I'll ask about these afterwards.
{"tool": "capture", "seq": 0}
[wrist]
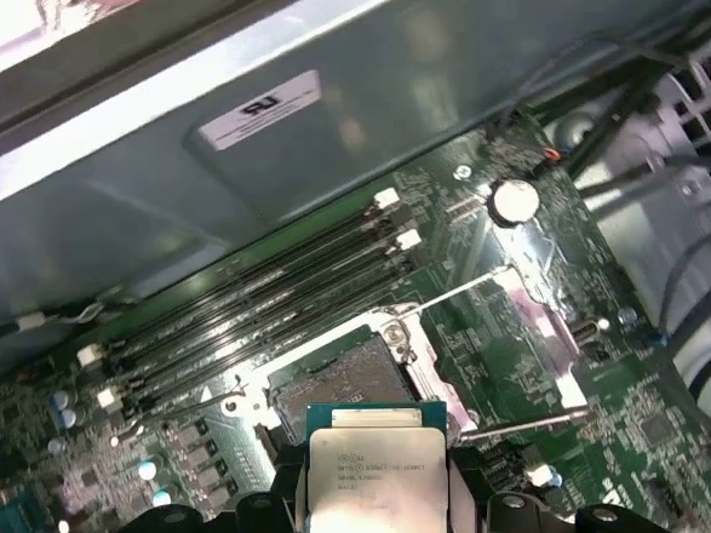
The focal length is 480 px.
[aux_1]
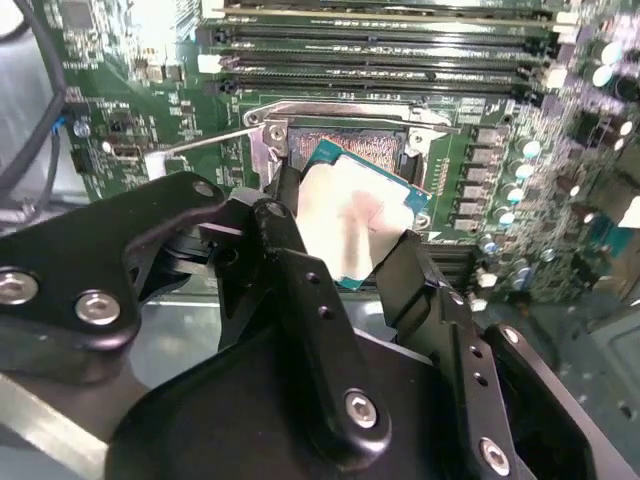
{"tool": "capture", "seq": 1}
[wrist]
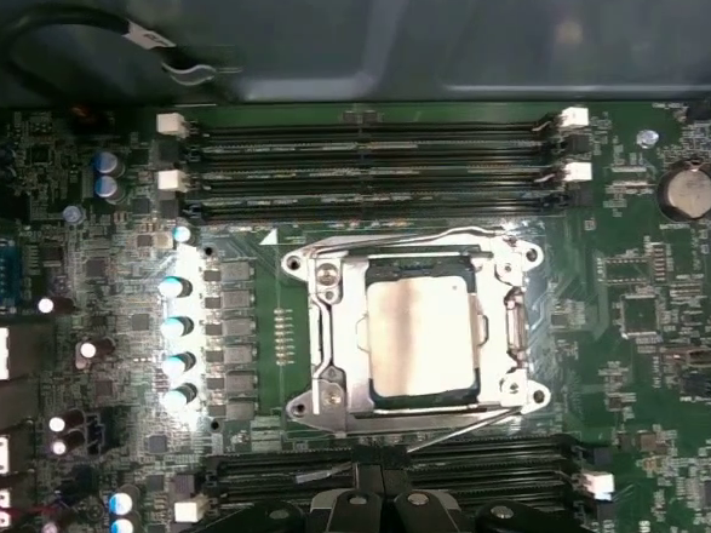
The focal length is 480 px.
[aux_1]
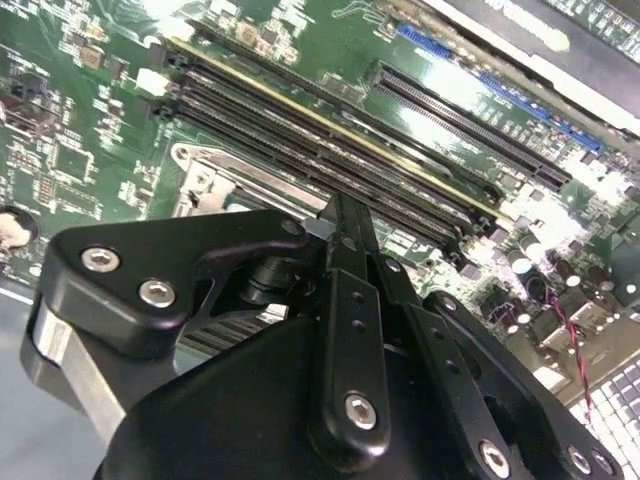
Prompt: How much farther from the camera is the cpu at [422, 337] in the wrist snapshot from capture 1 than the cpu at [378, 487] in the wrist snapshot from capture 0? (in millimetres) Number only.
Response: 40

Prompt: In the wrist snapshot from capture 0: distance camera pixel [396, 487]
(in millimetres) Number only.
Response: 142

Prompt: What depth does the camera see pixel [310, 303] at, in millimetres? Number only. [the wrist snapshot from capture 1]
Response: 184

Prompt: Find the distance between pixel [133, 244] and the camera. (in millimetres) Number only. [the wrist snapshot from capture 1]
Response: 184

